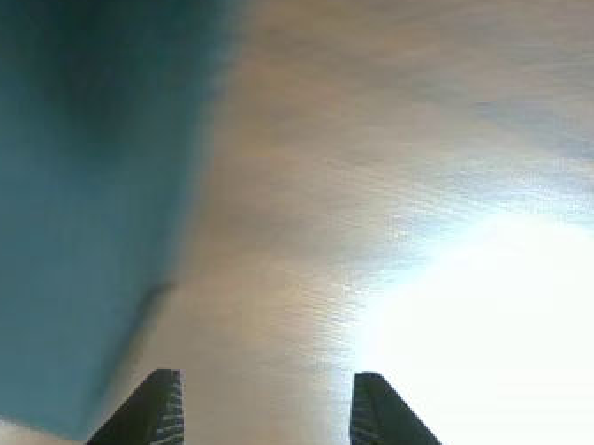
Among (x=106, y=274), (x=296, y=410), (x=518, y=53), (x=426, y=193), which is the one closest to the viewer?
(x=518, y=53)

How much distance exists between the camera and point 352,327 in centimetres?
23.9

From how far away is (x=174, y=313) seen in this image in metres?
0.242

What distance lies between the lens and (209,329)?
0.244 metres

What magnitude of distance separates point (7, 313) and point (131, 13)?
143 mm

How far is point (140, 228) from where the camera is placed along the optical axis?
0.223 meters

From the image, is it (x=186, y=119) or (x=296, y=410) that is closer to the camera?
(x=186, y=119)

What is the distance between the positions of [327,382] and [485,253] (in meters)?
0.087

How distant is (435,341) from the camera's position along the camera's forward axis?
240 mm

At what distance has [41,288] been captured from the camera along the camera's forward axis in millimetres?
238

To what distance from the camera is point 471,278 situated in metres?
0.225

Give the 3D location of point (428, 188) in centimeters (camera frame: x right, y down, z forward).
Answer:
(4.7, -1.3, 21.0)

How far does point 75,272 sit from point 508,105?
0.584 ft

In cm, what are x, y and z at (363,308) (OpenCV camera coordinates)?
(2.6, 3.4, 23.5)

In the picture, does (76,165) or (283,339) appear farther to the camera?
(283,339)

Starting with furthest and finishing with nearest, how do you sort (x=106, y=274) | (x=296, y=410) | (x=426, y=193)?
(x=296, y=410), (x=106, y=274), (x=426, y=193)

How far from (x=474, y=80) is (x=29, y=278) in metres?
0.191

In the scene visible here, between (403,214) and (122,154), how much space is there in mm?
107

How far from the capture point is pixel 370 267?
226 mm

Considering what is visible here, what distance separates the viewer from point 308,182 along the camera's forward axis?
0.212m

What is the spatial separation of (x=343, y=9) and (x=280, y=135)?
48 millimetres

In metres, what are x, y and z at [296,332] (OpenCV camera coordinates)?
(-0.001, 0.046, 0.242)
